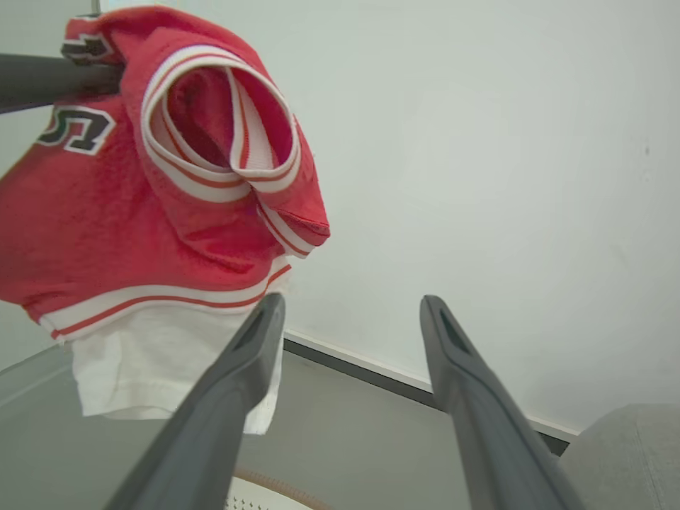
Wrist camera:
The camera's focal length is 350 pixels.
Query: What's the depth to the point at (79, 125)?
Result: 162 millimetres
Query: Range to the point at (473, 396)?
Result: 69 millimetres
Query: Report the depth difference of the point at (333, 113) with respect to the point at (93, 235).
Result: 528 millimetres
Query: Which one is more in the foreground, the point at (347, 407) or the point at (508, 123)?
Result: The point at (508, 123)
Query: How far away from the viewer does the point at (258, 37) sit?
Result: 734 millimetres
Query: Distance of the point at (333, 113) relative to the point at (508, 123)?
Result: 327 millimetres
